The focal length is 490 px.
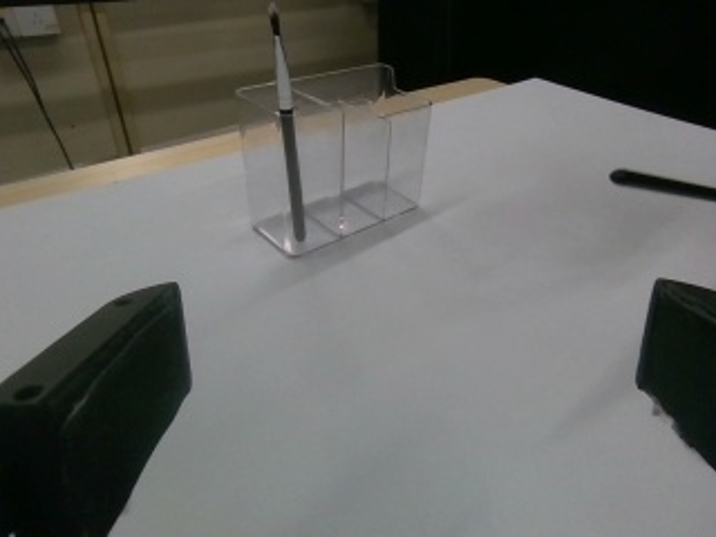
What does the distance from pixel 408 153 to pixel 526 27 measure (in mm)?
1167

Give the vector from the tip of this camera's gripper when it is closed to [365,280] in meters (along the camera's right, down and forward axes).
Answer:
(-0.006, 0.001, 0.205)

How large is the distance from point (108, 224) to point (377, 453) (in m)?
0.268

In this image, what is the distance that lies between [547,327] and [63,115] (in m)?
1.434

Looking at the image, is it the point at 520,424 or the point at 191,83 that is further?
the point at 191,83

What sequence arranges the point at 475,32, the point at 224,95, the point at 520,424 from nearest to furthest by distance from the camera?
the point at 520,424, the point at 475,32, the point at 224,95

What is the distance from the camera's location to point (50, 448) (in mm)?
56

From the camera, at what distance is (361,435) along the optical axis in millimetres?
225

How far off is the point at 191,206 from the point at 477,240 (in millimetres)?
225

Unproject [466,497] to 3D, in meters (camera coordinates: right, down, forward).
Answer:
(0.046, 0.096, 0.202)

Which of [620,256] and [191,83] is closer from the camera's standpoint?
[620,256]

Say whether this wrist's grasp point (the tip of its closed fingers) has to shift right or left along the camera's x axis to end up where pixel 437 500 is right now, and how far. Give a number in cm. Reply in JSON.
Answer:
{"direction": "right", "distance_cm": 2.2}

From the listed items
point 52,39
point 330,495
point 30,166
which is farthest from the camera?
point 30,166

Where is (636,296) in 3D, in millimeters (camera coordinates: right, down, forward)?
(183, 18, 314)

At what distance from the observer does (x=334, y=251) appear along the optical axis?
1.127ft

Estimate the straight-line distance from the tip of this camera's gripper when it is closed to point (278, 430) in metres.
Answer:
0.141

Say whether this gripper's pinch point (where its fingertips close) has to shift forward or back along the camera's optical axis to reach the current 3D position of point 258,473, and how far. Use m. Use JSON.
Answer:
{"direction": "forward", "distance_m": 0.096}

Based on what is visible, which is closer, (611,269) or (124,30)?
(611,269)

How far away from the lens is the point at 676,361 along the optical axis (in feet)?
0.270

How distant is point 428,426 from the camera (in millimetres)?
231

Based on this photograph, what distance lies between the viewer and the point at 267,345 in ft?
0.884

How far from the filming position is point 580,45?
117.9cm

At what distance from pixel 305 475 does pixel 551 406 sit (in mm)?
126

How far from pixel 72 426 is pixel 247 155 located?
285 millimetres

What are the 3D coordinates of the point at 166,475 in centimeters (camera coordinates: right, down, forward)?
(-8.1, 8.8, 20.7)

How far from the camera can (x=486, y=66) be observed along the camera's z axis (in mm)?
1455

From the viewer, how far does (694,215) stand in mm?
402
